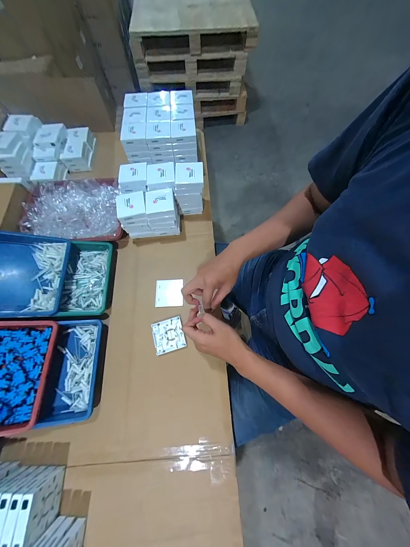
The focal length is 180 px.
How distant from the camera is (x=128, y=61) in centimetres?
129.7

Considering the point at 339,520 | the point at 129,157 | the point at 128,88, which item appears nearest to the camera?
the point at 129,157

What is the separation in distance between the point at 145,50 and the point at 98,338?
6.439ft

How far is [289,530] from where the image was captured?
0.888m

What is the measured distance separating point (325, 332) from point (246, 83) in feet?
8.636

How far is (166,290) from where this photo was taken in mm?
570

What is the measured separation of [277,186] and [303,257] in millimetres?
1756

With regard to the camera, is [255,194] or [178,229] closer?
[178,229]

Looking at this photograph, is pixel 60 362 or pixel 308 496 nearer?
pixel 60 362

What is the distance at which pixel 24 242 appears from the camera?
52.7cm

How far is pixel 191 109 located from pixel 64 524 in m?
1.170

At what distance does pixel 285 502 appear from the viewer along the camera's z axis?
92.9cm

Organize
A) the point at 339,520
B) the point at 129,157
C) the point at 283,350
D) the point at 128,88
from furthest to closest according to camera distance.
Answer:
the point at 128,88
the point at 339,520
the point at 129,157
the point at 283,350

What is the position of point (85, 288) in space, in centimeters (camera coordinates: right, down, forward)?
(-37.4, 4.6, 55.7)

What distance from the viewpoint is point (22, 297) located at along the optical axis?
49.0cm

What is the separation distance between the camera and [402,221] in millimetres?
176

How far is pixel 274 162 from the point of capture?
1733mm

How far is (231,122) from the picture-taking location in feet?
6.398

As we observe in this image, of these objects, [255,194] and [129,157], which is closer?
[129,157]

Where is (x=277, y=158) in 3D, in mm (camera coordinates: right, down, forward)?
(703, -1124, 1737)

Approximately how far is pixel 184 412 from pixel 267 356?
26.9 cm

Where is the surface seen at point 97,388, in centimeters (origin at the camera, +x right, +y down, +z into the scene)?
(-28.6, 30.7, 47.6)

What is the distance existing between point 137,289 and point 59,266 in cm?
23.3
